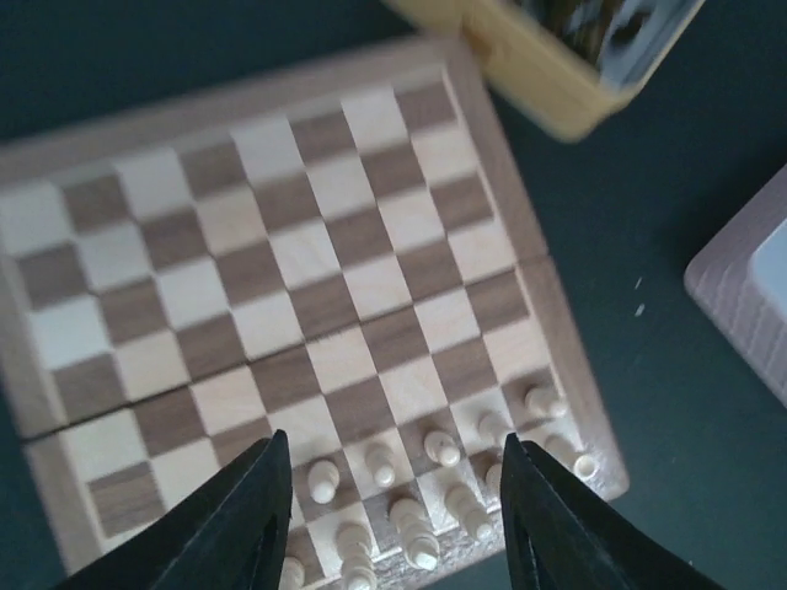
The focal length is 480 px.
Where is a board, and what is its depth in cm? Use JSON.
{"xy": [301, 252], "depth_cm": 25.7}
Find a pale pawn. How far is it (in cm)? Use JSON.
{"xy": [408, 516], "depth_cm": 25.0}
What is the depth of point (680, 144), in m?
0.32
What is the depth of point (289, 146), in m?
0.26
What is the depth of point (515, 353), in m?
0.27
